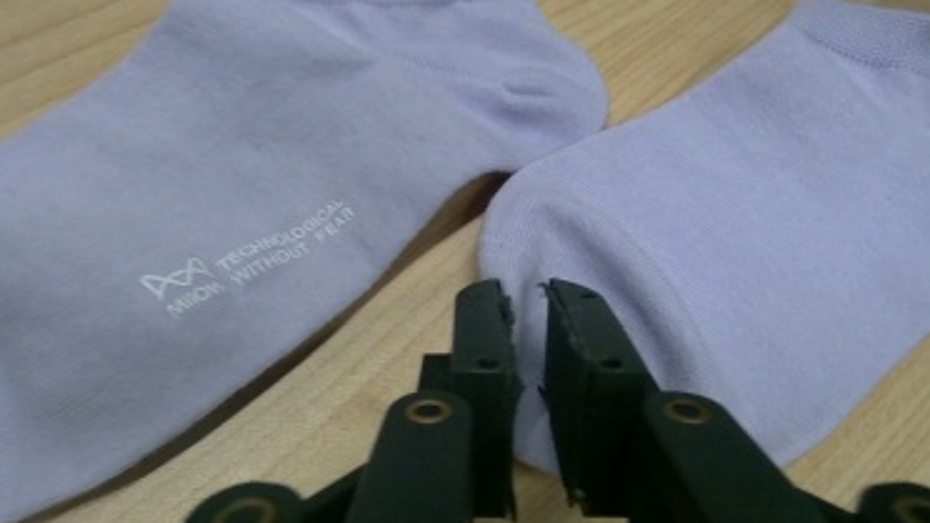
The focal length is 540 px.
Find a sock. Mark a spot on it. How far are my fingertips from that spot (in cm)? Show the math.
Where the fingertips would meet: at (517, 326), depth ≈ 11.2 cm
Sock: at (771, 216), depth ≈ 12.9 cm
Forward = object depth - fingertip depth = 12.9 - 11.2 = 1.7 cm
Right of the fingertips ≈ 6.3 cm
Down from the fingertips ≈ -2.5 cm
Straight-line distance = √(forward² + right² + down²) = √(1.7² + 6.3² + (-2.5)²) = 7.0 cm
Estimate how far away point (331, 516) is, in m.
0.062
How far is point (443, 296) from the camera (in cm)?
11.7
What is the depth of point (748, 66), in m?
0.142
